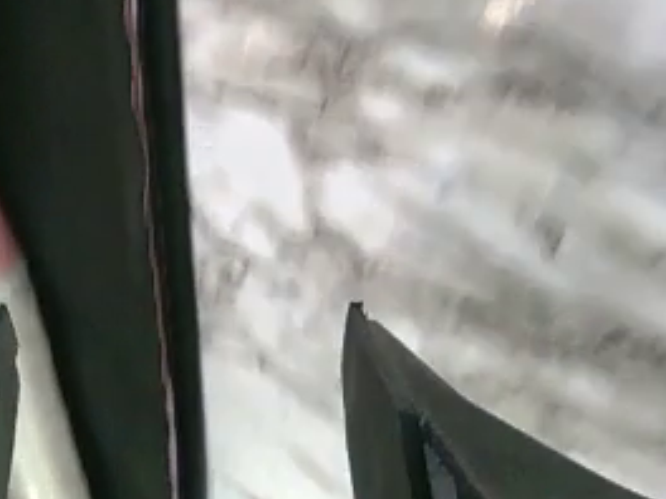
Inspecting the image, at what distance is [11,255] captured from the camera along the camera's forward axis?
0.254 metres

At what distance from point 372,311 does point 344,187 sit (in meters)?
0.029

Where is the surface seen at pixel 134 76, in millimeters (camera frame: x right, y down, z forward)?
(-46, -40, 226)

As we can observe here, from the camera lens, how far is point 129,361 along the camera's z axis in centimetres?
27.0

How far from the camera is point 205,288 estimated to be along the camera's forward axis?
0.248 metres

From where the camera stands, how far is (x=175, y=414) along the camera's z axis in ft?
0.902

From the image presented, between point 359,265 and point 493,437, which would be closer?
point 493,437

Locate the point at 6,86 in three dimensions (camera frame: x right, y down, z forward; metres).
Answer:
(-0.084, -0.042, 0.247)

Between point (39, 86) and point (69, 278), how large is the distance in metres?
0.055

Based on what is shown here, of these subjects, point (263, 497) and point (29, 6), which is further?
point (263, 497)

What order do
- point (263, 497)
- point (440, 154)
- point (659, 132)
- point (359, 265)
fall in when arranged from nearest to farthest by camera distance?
1. point (659, 132)
2. point (440, 154)
3. point (359, 265)
4. point (263, 497)

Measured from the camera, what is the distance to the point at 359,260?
215 mm

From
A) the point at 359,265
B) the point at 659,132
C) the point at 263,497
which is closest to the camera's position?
the point at 659,132

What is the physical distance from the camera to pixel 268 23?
201mm

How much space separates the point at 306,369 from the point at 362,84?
0.251 ft

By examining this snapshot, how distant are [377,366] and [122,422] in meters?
0.175

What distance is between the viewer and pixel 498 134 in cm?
18.2

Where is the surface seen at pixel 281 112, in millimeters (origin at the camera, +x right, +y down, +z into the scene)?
(-11, -29, 209)

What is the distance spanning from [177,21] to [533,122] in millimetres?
83

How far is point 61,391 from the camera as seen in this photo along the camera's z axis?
283 mm

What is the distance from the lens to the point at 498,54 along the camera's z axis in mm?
175

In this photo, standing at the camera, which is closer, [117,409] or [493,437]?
[493,437]

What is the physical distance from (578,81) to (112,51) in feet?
0.356
